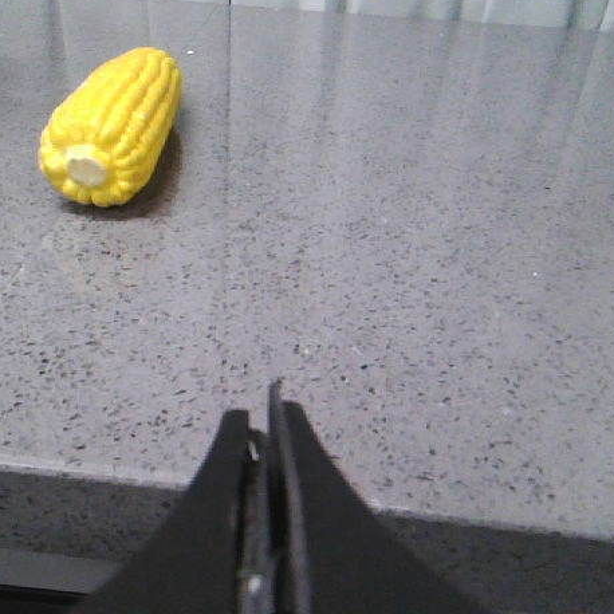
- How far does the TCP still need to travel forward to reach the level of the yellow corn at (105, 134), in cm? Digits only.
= 18.5
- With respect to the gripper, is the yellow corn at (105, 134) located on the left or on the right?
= left
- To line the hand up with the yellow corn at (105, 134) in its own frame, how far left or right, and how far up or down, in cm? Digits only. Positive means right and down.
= -6.7, -2.9
